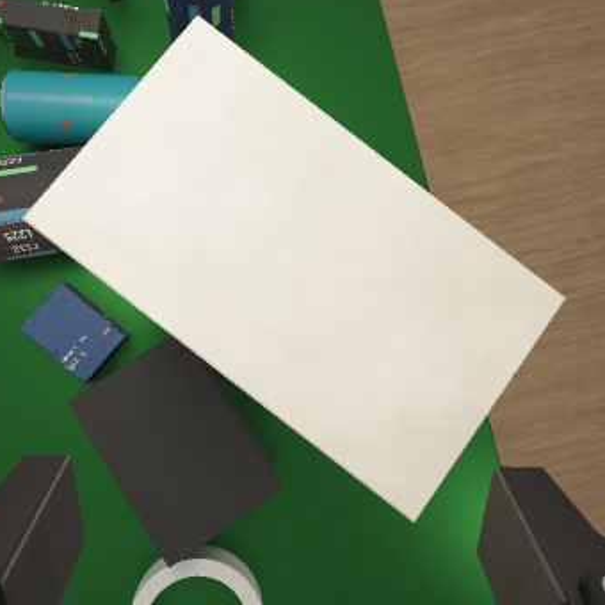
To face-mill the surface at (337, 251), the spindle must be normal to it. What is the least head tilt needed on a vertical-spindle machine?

0 deg

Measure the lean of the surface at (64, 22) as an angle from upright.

89 deg

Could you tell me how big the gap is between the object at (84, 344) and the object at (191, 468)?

0.5 centimeters

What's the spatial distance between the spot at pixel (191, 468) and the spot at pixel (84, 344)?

12.1 centimeters

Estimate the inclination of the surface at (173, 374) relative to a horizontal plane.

0 deg

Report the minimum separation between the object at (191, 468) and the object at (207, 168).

1.0 centimeters

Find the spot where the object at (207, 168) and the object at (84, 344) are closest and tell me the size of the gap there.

4.0 centimeters

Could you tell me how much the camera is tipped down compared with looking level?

82 deg

